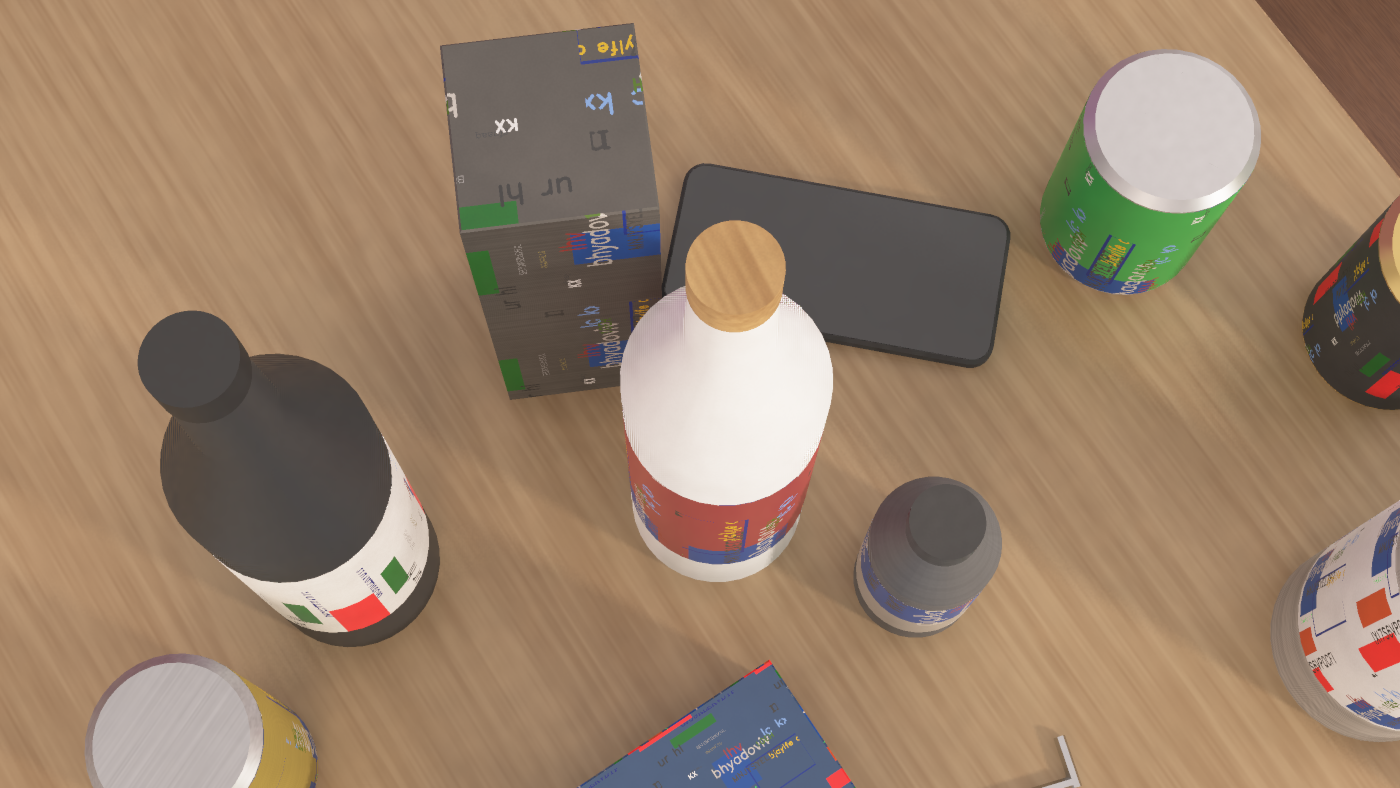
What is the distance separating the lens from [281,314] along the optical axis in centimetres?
88.9

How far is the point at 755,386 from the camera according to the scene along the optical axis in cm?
64.0

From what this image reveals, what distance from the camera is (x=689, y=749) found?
0.781 m

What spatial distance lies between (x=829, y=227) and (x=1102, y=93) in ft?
0.488

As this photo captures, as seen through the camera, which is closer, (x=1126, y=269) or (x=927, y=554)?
(x=927, y=554)

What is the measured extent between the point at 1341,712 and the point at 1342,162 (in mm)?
267

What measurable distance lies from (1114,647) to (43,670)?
1.536 ft

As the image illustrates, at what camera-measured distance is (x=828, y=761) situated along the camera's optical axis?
2.561 ft

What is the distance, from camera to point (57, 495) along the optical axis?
0.864 m

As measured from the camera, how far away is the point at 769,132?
36.10 inches

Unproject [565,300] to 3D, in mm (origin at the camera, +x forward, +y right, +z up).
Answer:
(759, -53, 37)

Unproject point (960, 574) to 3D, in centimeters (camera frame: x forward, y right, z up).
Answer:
(76.3, 10.3, -7.1)

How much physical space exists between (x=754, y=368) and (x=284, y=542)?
173 millimetres

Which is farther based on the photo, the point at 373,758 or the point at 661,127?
the point at 661,127

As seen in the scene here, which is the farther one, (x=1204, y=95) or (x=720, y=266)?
(x=1204, y=95)

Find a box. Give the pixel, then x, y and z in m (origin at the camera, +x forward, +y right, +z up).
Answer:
(555, 200), at (0.680, -0.051, 0.068)

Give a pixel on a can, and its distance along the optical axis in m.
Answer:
(1148, 170), 0.794 m

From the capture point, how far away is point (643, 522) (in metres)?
0.820

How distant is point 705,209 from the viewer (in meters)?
0.897
